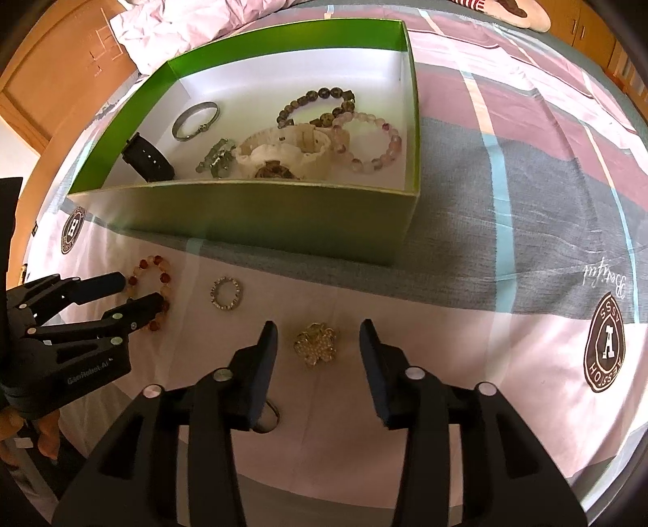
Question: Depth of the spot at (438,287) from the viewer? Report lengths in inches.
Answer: 5.3 in.

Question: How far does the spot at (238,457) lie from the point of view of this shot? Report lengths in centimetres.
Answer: 11.7 cm.

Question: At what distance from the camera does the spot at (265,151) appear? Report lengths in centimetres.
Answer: 13.2 cm.

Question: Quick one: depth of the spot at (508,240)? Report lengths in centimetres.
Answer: 13.3 cm.

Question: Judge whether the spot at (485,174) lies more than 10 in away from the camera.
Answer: No.

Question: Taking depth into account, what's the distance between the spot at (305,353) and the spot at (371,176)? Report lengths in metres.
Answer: 0.120 m.

